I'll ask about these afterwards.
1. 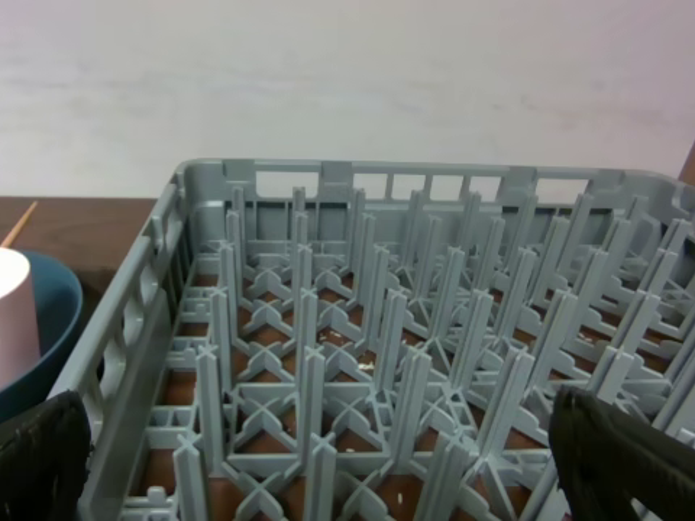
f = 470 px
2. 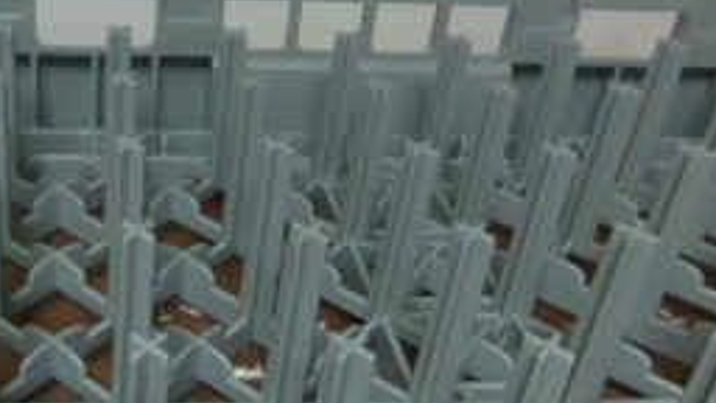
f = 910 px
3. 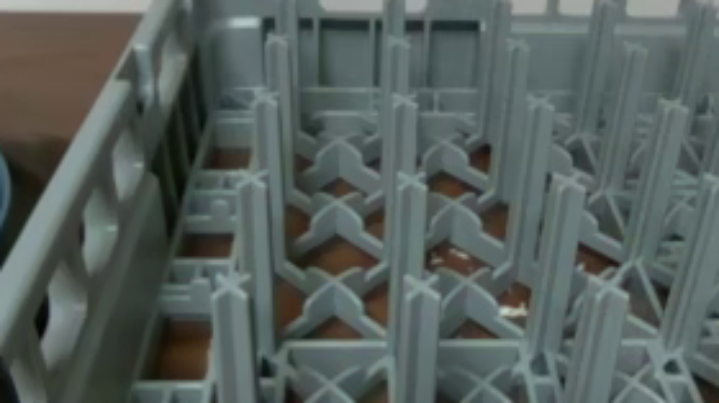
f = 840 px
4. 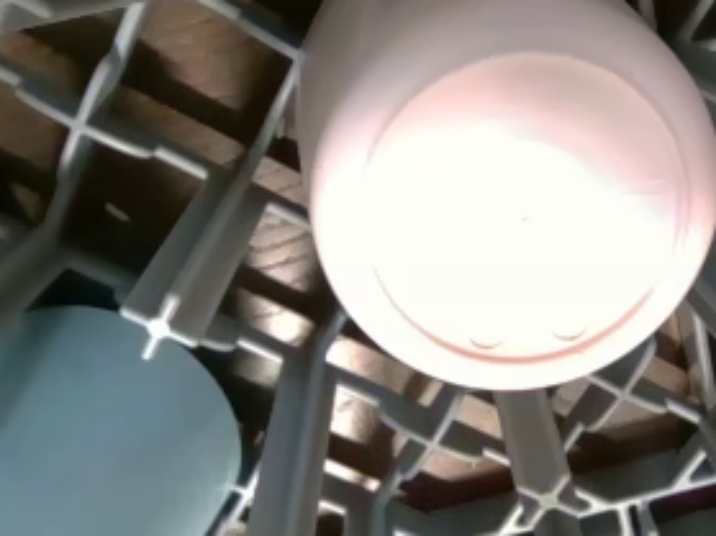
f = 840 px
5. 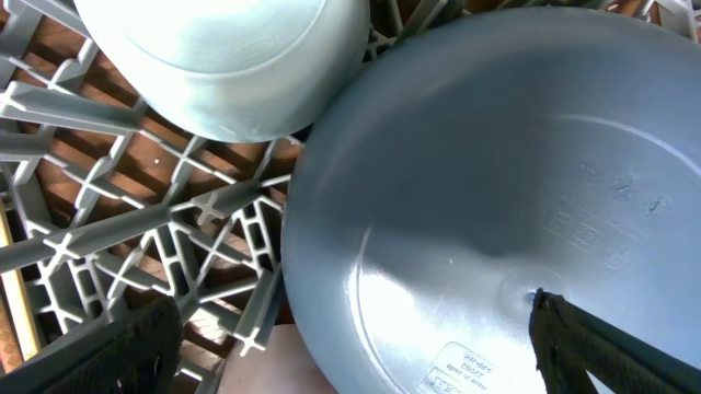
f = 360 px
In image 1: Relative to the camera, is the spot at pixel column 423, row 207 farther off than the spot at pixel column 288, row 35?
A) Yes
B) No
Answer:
B)
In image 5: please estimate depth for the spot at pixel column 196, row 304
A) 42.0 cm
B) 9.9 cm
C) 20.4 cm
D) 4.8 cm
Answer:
C)
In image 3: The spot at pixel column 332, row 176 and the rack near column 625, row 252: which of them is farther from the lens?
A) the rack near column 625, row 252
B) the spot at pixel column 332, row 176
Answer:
B)
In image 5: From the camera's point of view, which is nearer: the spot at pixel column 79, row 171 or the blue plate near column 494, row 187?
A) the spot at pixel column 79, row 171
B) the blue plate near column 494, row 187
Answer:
B)
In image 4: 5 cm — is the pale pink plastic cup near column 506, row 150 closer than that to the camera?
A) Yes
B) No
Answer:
B)
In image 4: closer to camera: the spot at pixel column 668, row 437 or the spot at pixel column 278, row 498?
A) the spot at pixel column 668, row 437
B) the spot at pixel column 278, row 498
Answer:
B)
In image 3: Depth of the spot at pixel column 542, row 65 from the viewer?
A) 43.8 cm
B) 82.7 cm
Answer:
A)
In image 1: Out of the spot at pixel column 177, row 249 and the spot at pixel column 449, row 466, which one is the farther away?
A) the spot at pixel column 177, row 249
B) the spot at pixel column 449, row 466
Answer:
A)
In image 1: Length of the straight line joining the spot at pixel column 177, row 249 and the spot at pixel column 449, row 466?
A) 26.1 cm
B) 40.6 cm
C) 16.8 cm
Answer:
A)
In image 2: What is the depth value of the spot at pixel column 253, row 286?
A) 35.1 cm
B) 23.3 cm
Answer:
A)
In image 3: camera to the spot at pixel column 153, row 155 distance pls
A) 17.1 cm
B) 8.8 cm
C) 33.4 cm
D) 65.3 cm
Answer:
C)
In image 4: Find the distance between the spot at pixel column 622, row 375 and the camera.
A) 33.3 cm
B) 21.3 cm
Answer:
B)
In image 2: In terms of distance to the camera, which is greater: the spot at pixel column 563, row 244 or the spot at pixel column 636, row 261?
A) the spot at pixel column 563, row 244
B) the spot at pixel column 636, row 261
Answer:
A)
